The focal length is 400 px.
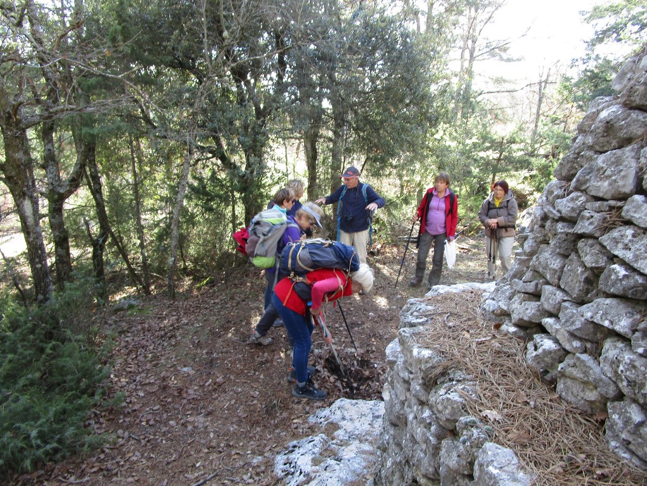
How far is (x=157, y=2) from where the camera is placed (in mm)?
7293

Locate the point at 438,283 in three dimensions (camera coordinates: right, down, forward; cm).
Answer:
(212, 74, 739)

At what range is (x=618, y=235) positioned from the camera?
2.22 metres

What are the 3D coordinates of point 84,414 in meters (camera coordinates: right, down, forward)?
(-2.71, 1.94, 4.54)

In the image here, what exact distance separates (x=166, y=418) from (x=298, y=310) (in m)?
2.18

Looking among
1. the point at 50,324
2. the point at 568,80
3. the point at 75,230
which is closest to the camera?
the point at 50,324

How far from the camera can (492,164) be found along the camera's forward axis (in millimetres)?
12680

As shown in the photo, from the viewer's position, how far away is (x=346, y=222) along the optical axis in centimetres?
708

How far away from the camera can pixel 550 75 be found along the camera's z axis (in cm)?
2033

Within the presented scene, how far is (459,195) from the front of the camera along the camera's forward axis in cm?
1330

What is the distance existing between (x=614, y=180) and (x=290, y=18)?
6.92 meters

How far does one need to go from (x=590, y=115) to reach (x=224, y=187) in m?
6.83

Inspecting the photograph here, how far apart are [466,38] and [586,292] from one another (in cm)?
1989

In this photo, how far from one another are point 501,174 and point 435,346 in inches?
454

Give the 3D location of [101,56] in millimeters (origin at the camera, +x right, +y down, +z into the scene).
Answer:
(-3532, -2970, 6363)

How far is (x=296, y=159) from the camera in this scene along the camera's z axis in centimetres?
1039

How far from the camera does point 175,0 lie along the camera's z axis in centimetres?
731

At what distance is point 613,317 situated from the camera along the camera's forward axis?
2111 millimetres

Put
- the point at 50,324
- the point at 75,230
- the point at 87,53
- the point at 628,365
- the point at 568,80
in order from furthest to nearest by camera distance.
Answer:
the point at 568,80, the point at 75,230, the point at 87,53, the point at 50,324, the point at 628,365

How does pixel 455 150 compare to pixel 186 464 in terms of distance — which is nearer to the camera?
pixel 186 464

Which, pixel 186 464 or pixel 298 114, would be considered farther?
pixel 298 114

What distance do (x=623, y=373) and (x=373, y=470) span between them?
2.49 m
